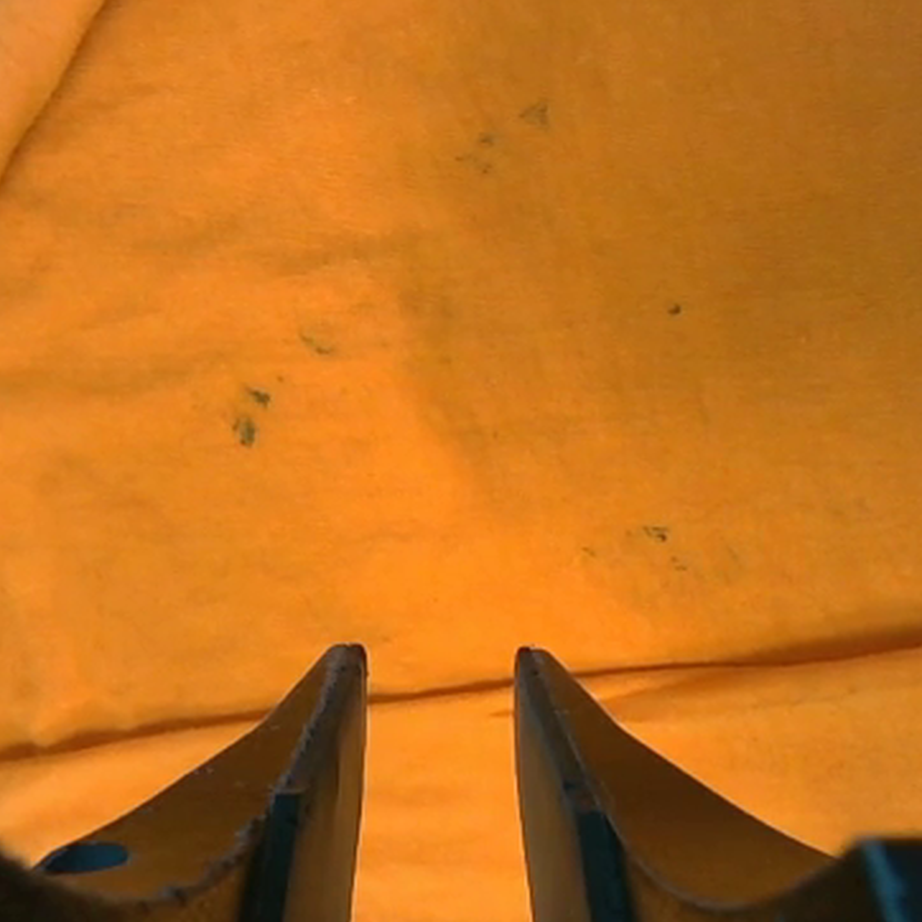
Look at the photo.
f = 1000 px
I need to center on the cloth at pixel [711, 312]. Shift left or right? Return JSON.
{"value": "right"}

How much further along its pointing direction must the tool tip go to reach the level of the cloth (m)? Return JSON.
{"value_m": 0.062}

